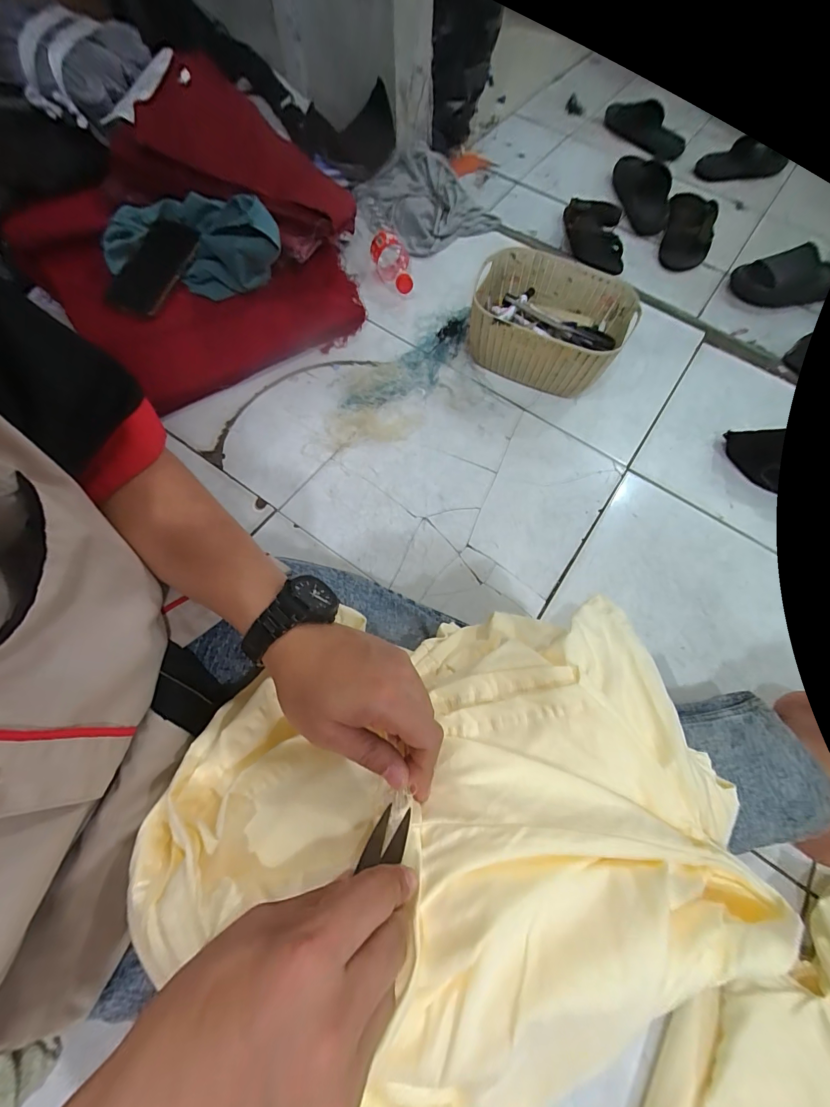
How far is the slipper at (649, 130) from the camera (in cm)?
107.0
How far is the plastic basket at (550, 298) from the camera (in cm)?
65.8
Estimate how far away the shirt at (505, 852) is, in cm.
27.1
